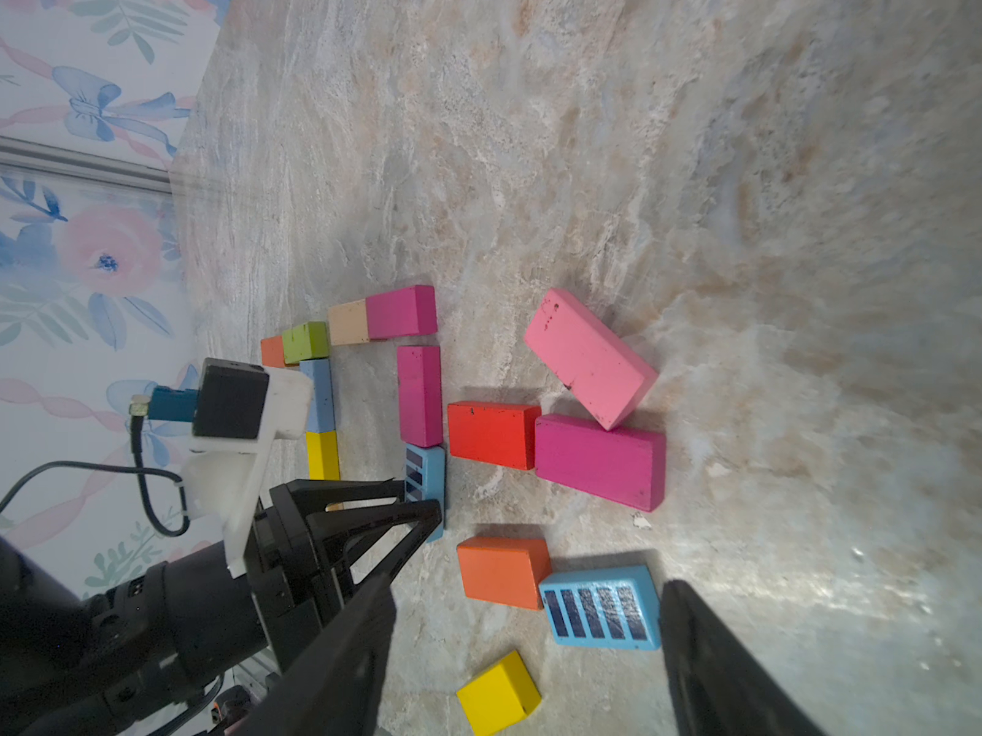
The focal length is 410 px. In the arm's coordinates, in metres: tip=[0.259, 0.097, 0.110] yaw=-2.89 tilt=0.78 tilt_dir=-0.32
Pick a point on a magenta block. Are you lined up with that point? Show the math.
Magenta block: at (606, 463)
Where the gripper would land if it went straight down: (690, 483)
Error right in the picture ≈ -0.033 m
Error up in the picture ≈ 0.005 m
Picture right, in the arm's axes = (cos(yaw), sin(yaw)) = (cos(-2.89), sin(-2.89)) = (-0.969, -0.249)
Picture up, in the arm's axes = (-sin(yaw), cos(yaw)) = (0.249, -0.969)
Move = error right * picture right + error up * picture up = -0.033 * (-0.969, -0.249) + 0.005 * (0.249, -0.969) = (0.033, 0.003) m
Goal = tip + move = (0.259, 0.097) + (0.033, 0.003) = (0.292, 0.100) m
Distance to move = sqrt(0.033^2 + 0.003^2) = 0.033 m
Lined up (within 0.02 m)? 0.033 >= 0.02, so no
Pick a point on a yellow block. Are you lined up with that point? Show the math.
Yellow block: at (499, 698)
Where the gripper would land if it went straight down: (690, 483)
Error right in the picture ≈ -0.101 m
Error up in the picture ≈ -0.140 m
Picture right, in the arm's axes = (cos(yaw), sin(yaw)) = (cos(-2.89), sin(-2.89)) = (-0.969, -0.249)
Picture up, in the arm's axes = (-sin(yaw), cos(yaw)) = (0.249, -0.969)
Move = error right * picture right + error up * picture up = -0.101 * (-0.969, -0.249) + (-0.140) * (0.249, -0.969) = (0.063, 0.161) m
Goal = tip + move = (0.259, 0.097) + (0.063, 0.161) = (0.322, 0.258) m
Distance to move = sqrt(0.063^2 + 0.161^2) = 0.173 m
Lined up (within 0.02 m)? 0.173 >= 0.02, so no
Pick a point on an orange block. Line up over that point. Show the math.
Orange block: at (504, 565)
Where the gripper would land if it went straight down: (690, 483)
Error right in the picture ≈ -0.096 m
Error up in the picture ≈ -0.061 m
Picture right, in the arm's axes = (cos(yaw), sin(yaw)) = (cos(-2.89), sin(-2.89)) = (-0.969, -0.249)
Picture up, in the arm's axes = (-sin(yaw), cos(yaw)) = (0.249, -0.969)
Move = error right * picture right + error up * picture up = -0.096 * (-0.969, -0.249) + (-0.061) * (0.249, -0.969) = (0.078, 0.083) m
Goal = tip + move = (0.259, 0.097) + (0.078, 0.083) = (0.337, 0.180) m
Distance to move = sqrt(0.078^2 + 0.083^2) = 0.114 m
Lined up before moving (within 0.02 m)? 0.114 >= 0.02, so no
